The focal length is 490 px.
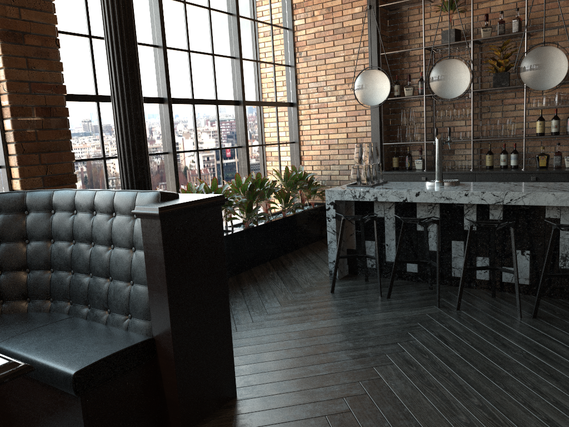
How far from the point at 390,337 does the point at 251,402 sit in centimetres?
120

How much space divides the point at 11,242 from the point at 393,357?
8.08 ft

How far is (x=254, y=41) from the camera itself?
6304mm

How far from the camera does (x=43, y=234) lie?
293 centimetres

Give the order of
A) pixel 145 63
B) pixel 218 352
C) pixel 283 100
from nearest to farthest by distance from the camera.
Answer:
pixel 218 352 → pixel 145 63 → pixel 283 100

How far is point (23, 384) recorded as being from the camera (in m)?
2.40

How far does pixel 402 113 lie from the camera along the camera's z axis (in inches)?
251

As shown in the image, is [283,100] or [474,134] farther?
[283,100]

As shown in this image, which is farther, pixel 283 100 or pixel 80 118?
pixel 283 100

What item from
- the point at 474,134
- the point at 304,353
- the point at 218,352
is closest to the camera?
the point at 218,352

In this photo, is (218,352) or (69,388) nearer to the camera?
(69,388)

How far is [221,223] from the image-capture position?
8.64 ft

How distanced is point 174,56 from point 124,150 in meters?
2.35

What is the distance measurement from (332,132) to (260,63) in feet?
4.40

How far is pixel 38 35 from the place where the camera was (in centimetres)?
379

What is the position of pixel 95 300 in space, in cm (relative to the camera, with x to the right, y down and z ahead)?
(-103, 48, 270)

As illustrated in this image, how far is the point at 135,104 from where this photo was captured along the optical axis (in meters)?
3.19

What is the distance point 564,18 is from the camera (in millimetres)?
5443

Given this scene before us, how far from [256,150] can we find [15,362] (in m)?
4.99

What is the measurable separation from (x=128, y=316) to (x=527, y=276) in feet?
10.5

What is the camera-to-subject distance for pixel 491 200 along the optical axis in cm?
396

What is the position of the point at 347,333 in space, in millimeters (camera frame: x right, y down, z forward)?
(457, 871, 3568)

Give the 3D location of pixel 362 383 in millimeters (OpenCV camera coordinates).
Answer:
(448, 985, 2849)
